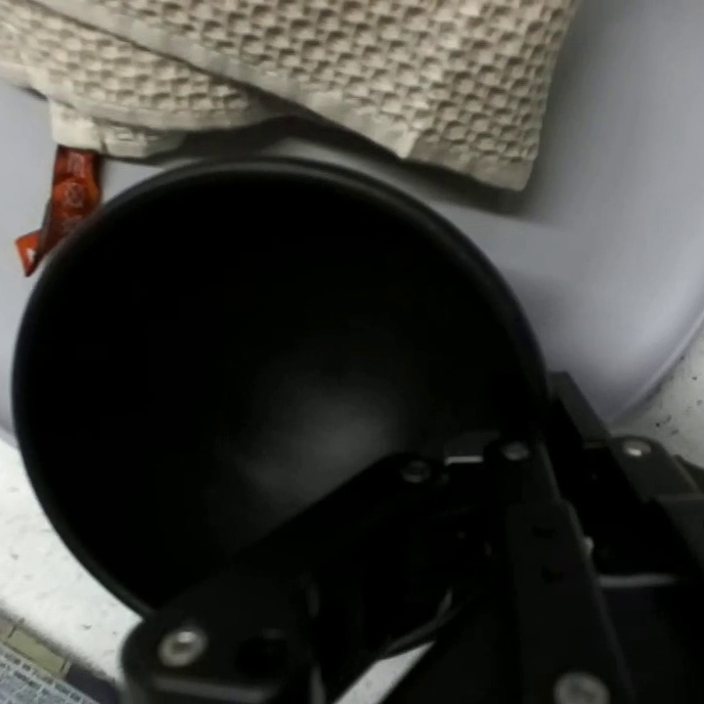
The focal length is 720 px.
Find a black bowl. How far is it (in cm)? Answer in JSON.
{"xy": [241, 353], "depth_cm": 18.8}
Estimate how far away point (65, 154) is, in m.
0.201
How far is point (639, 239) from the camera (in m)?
0.218
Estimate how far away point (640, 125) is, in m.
0.210
